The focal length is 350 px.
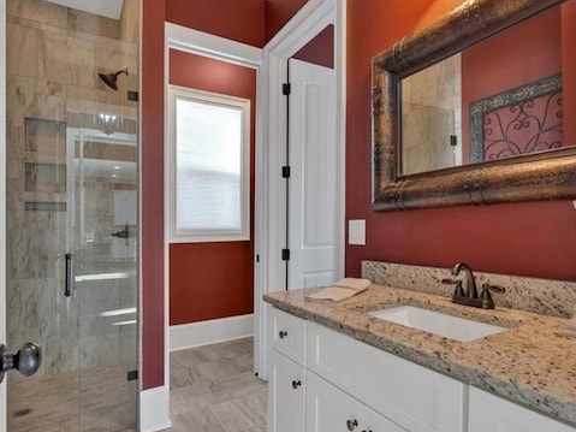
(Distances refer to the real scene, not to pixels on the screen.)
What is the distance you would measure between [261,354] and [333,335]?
70.3 inches

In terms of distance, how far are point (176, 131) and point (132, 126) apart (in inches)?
42.5

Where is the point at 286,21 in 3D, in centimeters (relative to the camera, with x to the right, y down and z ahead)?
(0, -137, 249)

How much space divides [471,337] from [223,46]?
2.47m

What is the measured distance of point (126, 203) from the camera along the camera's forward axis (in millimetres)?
2322

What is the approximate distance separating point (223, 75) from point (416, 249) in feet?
9.36

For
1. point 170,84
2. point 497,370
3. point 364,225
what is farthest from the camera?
point 170,84

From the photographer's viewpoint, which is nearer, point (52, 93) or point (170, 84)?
point (52, 93)

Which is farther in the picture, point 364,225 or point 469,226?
point 364,225

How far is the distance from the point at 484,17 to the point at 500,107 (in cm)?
31

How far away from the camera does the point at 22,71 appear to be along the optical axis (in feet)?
7.71

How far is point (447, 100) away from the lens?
1.35m

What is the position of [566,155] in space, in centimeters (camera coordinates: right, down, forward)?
(80, -17, 97)

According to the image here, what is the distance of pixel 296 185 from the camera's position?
270 cm

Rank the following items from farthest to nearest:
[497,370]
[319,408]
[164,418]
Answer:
[164,418], [319,408], [497,370]

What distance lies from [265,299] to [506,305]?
88 centimetres

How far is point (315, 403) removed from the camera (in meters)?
1.17

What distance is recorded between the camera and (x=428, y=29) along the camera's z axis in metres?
1.37

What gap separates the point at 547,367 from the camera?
2.09 ft

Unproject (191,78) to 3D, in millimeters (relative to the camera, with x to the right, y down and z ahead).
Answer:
(-897, -1294, 3404)

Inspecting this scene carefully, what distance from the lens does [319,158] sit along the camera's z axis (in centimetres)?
276

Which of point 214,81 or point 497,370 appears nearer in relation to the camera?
point 497,370

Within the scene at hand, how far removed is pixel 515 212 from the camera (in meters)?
1.11
